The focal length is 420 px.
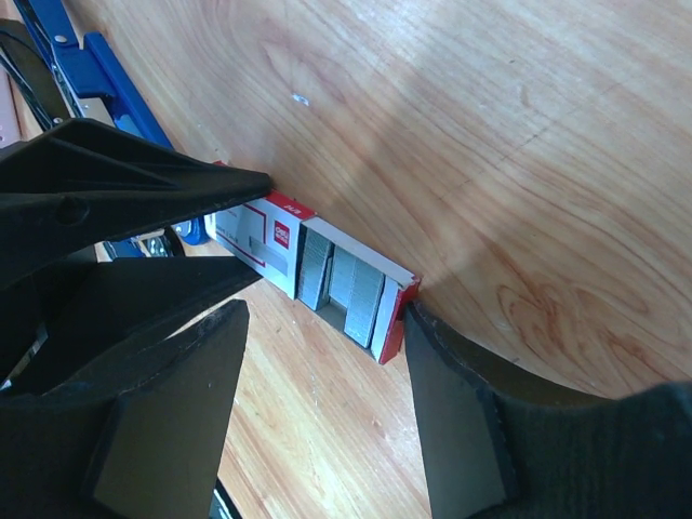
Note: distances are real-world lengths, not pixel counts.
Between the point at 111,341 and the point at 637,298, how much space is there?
0.166 m

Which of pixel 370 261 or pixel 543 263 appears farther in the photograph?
pixel 370 261

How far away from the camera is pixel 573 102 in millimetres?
96

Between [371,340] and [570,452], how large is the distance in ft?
0.360

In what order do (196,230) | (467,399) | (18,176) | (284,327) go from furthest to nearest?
(196,230), (284,327), (18,176), (467,399)

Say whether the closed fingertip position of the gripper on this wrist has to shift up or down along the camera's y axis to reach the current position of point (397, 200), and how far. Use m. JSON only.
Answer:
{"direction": "up", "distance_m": 0.038}

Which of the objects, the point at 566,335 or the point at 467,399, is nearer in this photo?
the point at 467,399

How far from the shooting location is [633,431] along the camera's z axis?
39 millimetres

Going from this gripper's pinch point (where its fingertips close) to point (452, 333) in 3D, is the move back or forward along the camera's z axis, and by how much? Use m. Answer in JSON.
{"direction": "back", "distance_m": 0.039}

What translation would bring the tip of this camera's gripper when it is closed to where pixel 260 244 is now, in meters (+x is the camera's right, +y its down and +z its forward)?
(-0.030, -0.025, 0.037)

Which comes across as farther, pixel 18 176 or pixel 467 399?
pixel 18 176

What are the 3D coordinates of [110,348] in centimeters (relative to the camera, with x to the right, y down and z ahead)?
(-8.4, 3.3, 15.1)

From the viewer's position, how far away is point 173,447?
3.37 inches

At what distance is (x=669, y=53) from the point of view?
83mm

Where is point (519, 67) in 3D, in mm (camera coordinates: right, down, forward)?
(43, -46, 102)

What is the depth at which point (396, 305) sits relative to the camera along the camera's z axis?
0.471 feet

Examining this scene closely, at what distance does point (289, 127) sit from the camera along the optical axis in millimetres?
167

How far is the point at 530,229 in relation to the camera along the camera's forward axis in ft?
0.371

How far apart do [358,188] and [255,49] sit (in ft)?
0.237

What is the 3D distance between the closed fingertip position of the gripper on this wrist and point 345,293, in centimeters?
1.5

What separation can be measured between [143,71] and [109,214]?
0.148 meters

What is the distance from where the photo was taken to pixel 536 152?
106mm

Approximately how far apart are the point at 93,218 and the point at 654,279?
152 millimetres

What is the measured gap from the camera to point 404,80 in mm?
125

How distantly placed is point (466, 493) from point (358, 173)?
0.104 metres

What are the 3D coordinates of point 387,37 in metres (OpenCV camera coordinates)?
(0.013, -0.065, 0.124)

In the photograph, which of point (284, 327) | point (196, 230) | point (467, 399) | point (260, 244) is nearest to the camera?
point (467, 399)
